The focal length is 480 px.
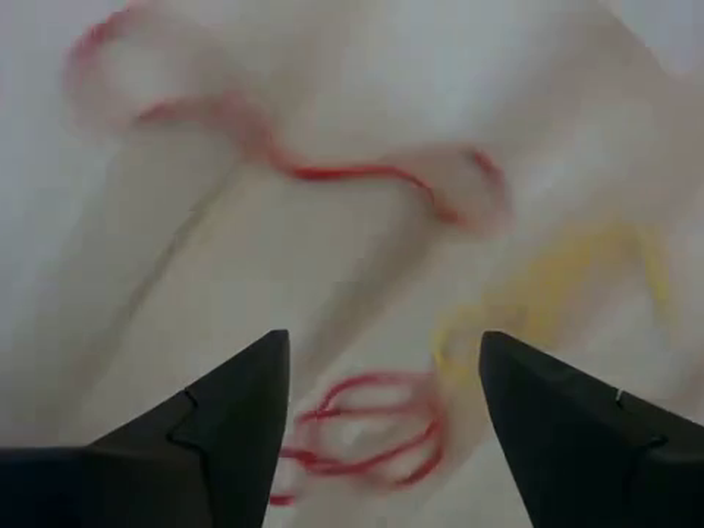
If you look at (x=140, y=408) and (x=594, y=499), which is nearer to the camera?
(x=594, y=499)

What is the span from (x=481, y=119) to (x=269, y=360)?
12.7cm

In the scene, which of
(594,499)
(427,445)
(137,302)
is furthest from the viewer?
(427,445)

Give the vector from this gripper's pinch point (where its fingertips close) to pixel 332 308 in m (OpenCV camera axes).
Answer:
(-0.016, -0.003, 0.078)

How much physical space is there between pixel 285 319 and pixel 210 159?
2.62 inches

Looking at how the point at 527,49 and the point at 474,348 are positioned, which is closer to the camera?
the point at 527,49

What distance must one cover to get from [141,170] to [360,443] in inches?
5.56

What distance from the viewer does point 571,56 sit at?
0.553ft

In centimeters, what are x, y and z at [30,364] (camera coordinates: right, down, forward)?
(-12.9, 4.0, 18.6)

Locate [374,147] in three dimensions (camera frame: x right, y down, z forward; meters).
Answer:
(0.008, -0.042, 0.173)

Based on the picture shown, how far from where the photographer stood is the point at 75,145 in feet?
0.545

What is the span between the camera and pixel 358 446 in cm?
20.5

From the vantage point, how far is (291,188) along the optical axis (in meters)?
0.175

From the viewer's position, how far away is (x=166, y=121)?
16.6 centimetres

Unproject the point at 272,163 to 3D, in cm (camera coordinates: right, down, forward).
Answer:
(-2.9, -3.6, 17.2)

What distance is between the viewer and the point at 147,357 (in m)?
0.189

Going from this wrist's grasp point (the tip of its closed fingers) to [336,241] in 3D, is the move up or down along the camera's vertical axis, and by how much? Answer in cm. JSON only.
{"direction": "up", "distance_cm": 2.9}

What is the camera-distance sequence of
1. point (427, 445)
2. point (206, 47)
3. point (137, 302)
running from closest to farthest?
point (206, 47) → point (137, 302) → point (427, 445)

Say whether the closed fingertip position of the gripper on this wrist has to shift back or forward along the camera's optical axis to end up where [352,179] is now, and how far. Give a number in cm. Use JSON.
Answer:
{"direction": "forward", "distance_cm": 6.6}

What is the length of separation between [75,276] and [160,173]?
0.053 metres

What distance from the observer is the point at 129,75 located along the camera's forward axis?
0.162m

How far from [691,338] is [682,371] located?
0.016 meters

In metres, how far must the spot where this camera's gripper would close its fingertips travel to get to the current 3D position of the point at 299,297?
0.082

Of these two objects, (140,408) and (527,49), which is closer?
(527,49)

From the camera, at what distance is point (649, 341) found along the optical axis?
0.200m

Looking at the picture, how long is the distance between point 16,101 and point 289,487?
0.606ft

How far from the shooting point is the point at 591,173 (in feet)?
0.591
